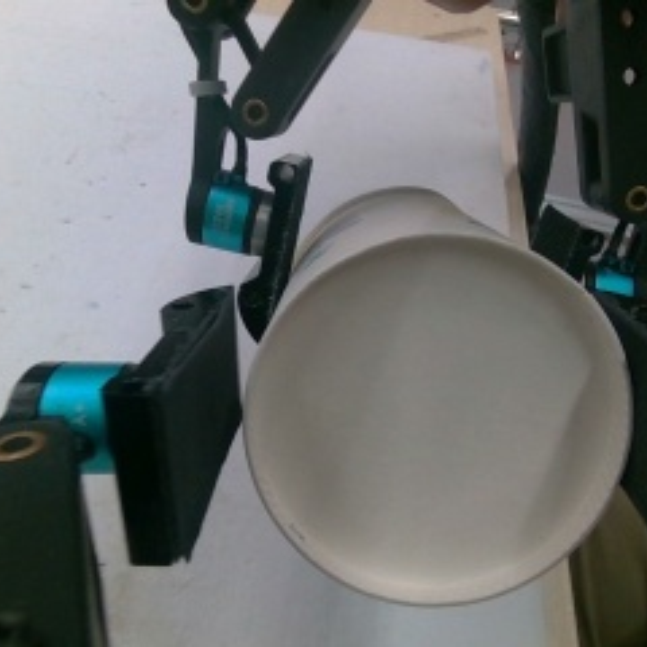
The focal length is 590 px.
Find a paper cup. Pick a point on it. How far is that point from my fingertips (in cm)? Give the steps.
Where the fingertips would meet: at (406, 361), depth ≈ 11.4 cm
Paper cup: at (438, 405), depth ≈ 8.4 cm
Forward = object depth - fingertip depth = 8.4 - 11.4 = -3.0 cm
Right of the fingertips ≈ 0.2 cm
Down from the fingertips ≈ 0.4 cm
Straight-line distance = sqrt(forward^2 + right^2 + down^2) = sqrt((-3.0)^2 + 0.2^2 + 0.4^2) = 3.0 cm
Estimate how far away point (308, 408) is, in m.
0.083
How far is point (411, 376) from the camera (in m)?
0.083
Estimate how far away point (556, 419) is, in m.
0.083
